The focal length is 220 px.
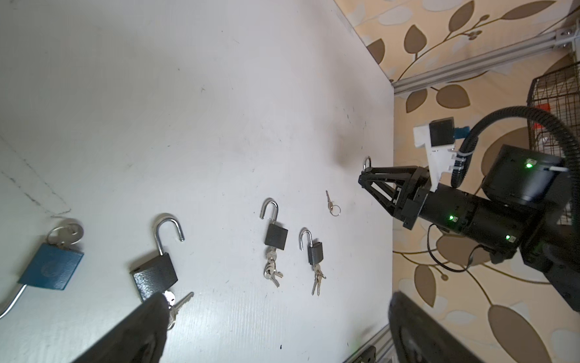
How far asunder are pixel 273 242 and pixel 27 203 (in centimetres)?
23.3

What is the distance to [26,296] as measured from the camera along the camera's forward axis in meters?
0.140

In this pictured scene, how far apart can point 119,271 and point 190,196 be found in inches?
3.30

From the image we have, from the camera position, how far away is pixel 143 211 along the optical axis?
0.635 feet

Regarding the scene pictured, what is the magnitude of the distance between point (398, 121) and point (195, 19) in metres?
0.765

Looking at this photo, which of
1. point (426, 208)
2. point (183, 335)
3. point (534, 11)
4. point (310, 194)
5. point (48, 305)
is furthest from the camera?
point (534, 11)

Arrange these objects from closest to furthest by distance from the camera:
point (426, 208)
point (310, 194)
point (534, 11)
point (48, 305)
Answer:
point (48, 305), point (426, 208), point (310, 194), point (534, 11)

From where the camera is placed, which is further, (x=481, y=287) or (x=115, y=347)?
(x=481, y=287)

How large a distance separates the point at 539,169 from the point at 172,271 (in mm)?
409

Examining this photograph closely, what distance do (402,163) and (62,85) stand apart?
849 millimetres

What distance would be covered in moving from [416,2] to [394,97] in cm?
35.1

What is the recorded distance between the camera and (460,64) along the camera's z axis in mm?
689

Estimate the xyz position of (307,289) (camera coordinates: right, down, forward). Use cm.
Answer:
(2.8, 17.0, 37.2)

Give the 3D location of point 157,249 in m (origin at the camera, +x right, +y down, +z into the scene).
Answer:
(-0.125, 0.060, 0.201)

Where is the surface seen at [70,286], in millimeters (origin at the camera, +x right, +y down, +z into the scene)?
(-165, 73, 156)

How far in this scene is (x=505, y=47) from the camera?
0.627m

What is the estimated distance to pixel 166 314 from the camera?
92mm

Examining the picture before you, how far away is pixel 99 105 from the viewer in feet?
0.566

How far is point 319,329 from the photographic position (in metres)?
0.395

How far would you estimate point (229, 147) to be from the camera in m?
0.265

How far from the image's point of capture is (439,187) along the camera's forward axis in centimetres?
33.0

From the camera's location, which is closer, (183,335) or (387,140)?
(183,335)
